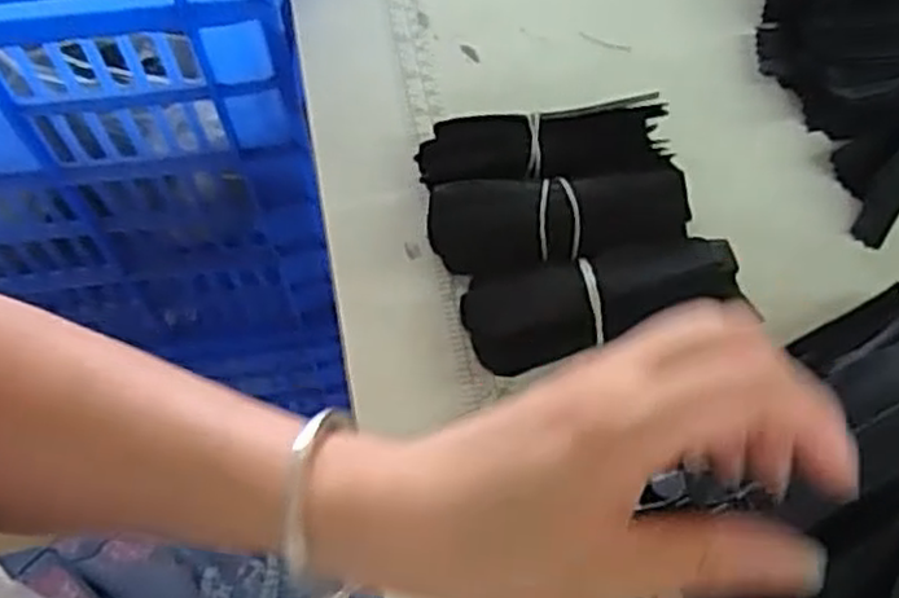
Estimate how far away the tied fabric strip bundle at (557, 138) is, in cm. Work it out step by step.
Opposite edges: (415, 158), (658, 133)
True size ≈ 11.8 cm
Size in pixels = √((658 − 415)² + (158 − 133)²) = 244 px
Focal length ≈ 900 px
Distance from the camera = focal length × true size / size in pixels = 900 × 11.8 / 244 = 43.5 cm
